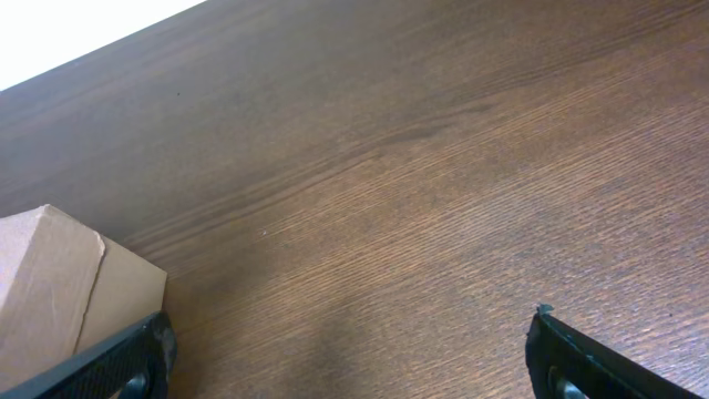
Along where the gripper points, the separation between its tips and the box seen at <80, 287> is 8.6 centimeters.
Relative to my fingers, the box seen at <80, 287> is on my left.
